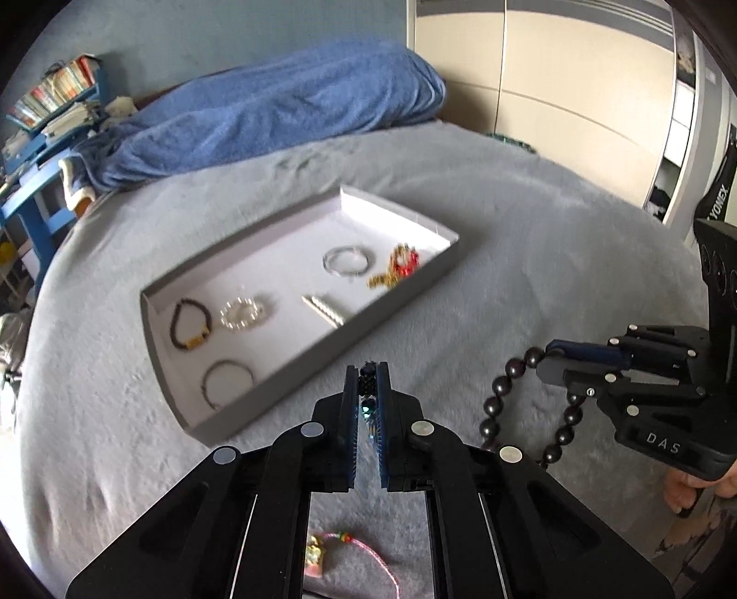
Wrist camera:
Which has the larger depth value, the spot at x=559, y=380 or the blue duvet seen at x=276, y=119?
The blue duvet seen at x=276, y=119.
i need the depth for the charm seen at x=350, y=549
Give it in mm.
118 millimeters.
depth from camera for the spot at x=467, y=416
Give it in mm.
179 millimeters.
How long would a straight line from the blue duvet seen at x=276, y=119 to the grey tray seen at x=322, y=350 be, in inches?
32.9 inches.
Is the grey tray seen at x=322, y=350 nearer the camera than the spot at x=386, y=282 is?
Yep.
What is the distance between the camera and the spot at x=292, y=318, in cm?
24.8 centimeters.
